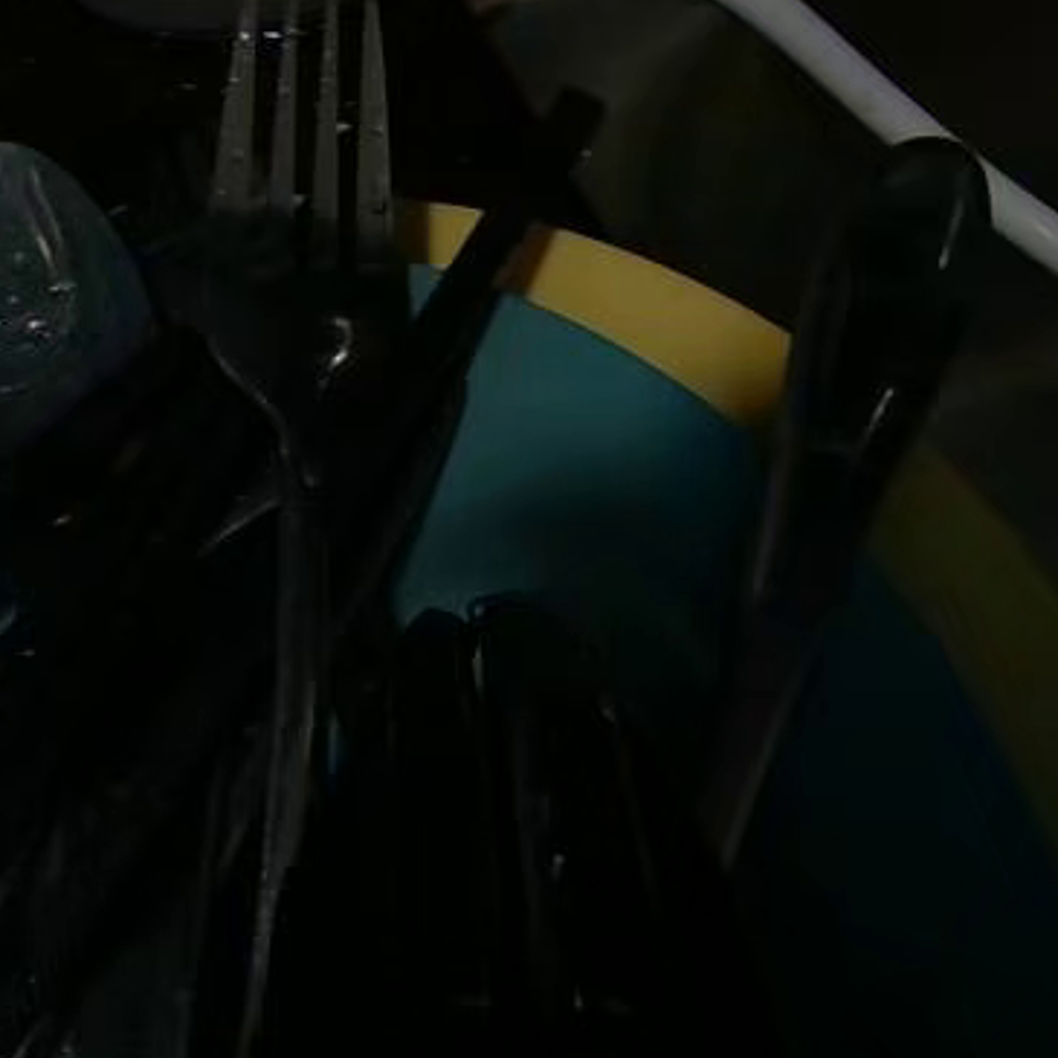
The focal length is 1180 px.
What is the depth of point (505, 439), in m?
0.140
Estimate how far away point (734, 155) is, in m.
0.276
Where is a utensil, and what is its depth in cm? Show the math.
Location: (882, 314)
Edges: (710, 756), (949, 143)
Size in the image = √((949 - 710)² + (756 - 143)²) = 658 px
True size ≈ 6.3 cm
Depth = focal length × true size / size in the image = 1180 × 6.3 / 658 = 11.3 cm
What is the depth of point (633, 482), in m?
0.136
